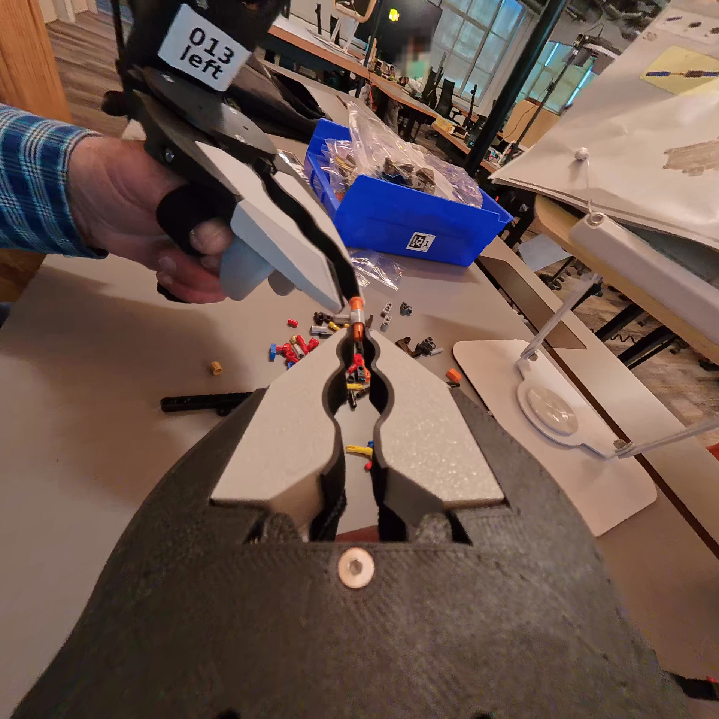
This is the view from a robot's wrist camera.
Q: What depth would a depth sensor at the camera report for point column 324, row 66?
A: About 1.522 meters.
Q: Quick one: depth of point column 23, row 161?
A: It's about 0.170 meters away.
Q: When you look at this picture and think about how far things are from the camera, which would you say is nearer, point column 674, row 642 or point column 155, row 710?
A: Point column 155, row 710 is closer.
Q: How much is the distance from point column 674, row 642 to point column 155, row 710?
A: approx 0.359 meters
